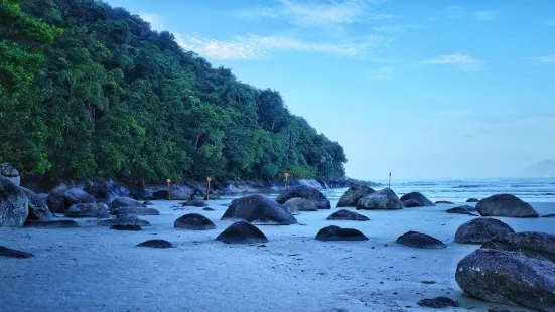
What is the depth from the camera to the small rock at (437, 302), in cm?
416.0
